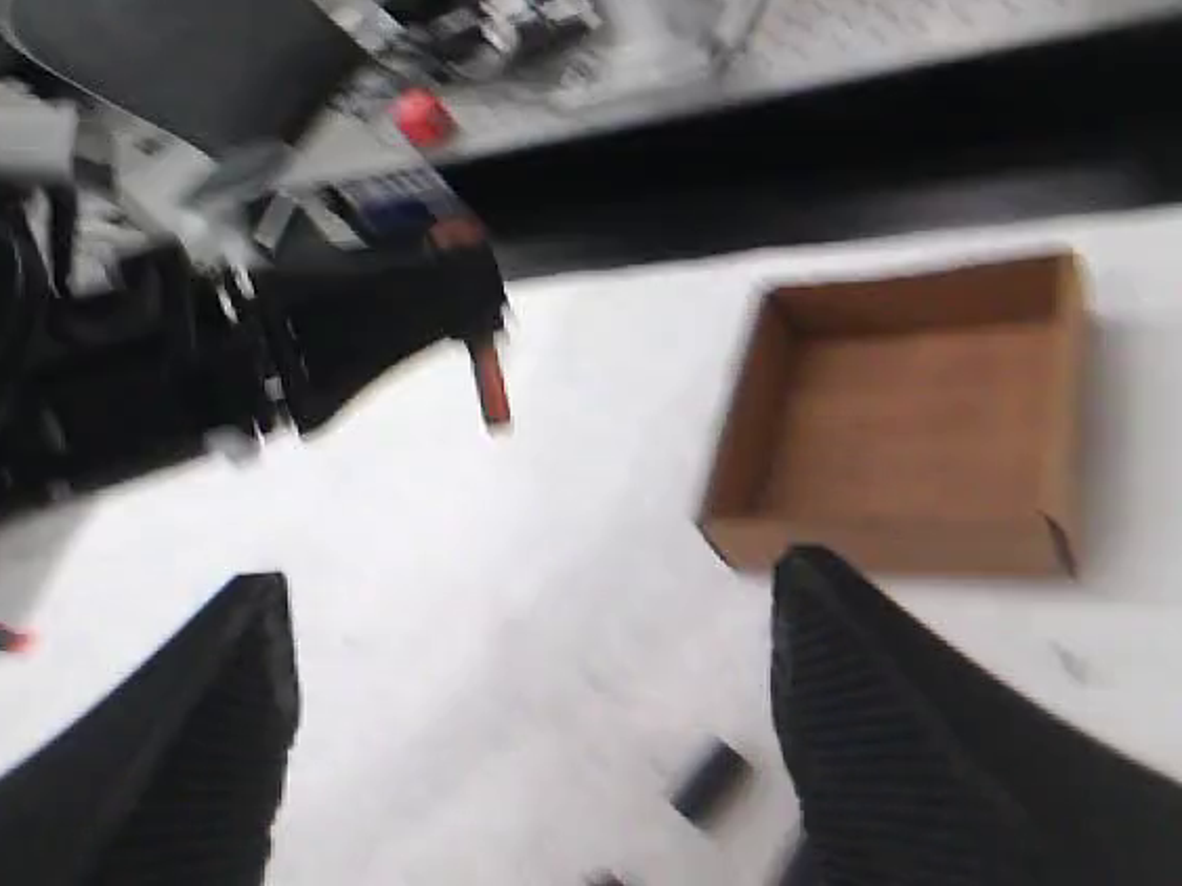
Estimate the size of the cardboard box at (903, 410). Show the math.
Actual span ≈ 15.5 cm
Edges: (731, 405), (1075, 416)
Apparent span = √((1075 − 731)² + (416 − 405)²) = 344 px
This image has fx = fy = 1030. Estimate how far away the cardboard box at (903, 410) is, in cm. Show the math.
Distance = focal length × actual span / apparent span = 1030 × 15.5 / 344 = 46.4 cm
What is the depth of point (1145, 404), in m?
0.46
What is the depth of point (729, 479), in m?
0.50
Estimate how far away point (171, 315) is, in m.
0.32
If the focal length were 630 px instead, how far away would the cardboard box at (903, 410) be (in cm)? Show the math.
Distance = focal length × actual span / apparent span = 630 × 15.5 / 344 = 28.4 cm
